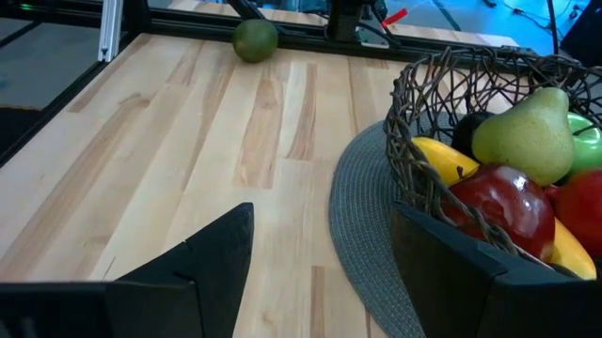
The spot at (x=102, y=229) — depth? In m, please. Roughly 0.270 m.
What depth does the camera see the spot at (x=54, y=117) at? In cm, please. Roughly 36.6 cm.
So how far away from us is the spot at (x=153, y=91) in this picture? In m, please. Roughly 0.424 m.
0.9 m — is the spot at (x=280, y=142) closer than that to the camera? Yep.
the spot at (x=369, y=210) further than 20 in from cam Nope.
